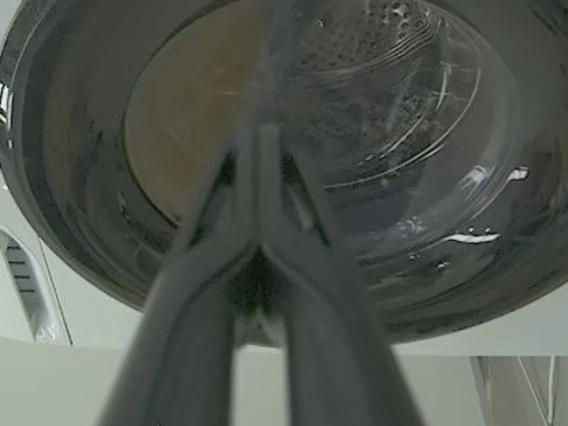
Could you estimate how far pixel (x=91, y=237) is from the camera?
56.0 centimetres.

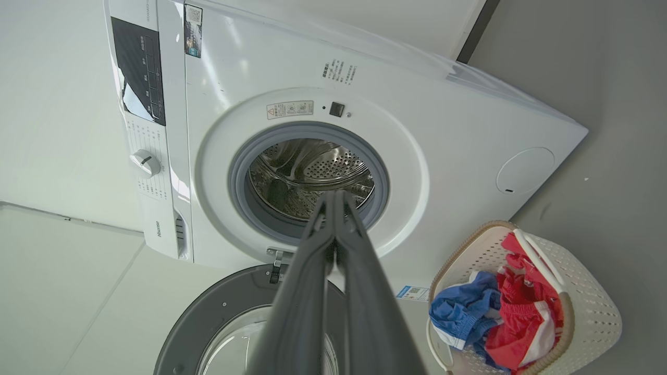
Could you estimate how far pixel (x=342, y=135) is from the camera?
47.2 centimetres.

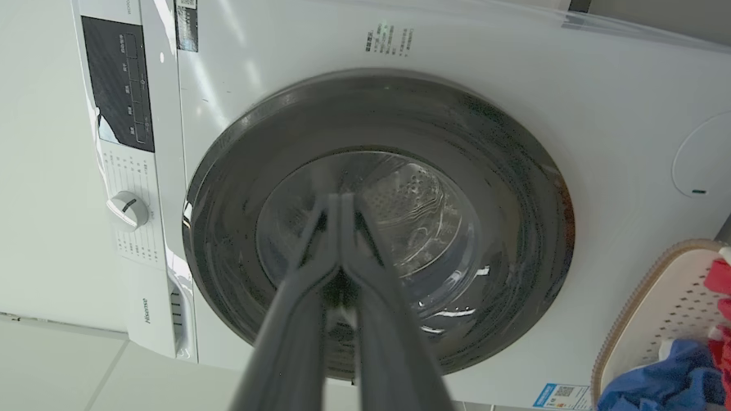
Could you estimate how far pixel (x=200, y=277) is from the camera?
53.6 centimetres.

